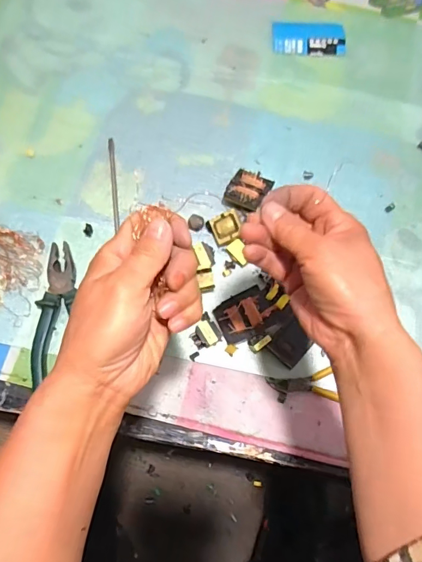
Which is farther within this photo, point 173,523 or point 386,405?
point 173,523

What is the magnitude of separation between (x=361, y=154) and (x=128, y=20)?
395 mm

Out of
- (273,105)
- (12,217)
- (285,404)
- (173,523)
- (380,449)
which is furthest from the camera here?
(173,523)

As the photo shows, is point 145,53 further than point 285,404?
Yes

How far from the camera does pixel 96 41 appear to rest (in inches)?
24.90

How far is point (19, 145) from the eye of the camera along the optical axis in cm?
57.1

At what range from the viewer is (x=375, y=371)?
10.61 inches

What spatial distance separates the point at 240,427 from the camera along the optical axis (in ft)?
1.572

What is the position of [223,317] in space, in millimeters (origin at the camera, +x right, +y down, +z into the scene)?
(14, 42, 502)

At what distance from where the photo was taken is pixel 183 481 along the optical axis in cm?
71.1

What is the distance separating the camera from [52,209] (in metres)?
0.544

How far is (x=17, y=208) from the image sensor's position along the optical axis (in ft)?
1.782

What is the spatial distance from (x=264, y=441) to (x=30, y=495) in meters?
0.290

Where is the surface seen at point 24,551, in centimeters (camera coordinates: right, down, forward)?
(-10.0, 14.6, 23.3)

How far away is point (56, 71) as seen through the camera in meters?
0.614

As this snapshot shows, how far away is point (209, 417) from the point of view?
1.576ft

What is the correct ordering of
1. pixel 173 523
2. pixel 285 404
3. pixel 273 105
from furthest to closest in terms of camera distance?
1. pixel 173 523
2. pixel 273 105
3. pixel 285 404

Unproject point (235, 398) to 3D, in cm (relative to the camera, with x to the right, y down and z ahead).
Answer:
(2.7, 13.2, 48.6)

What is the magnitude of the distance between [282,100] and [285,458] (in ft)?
1.550

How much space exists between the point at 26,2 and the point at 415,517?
0.789 meters

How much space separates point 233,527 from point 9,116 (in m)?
0.697

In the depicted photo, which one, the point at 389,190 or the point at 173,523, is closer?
the point at 389,190

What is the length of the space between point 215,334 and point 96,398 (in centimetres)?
25.3
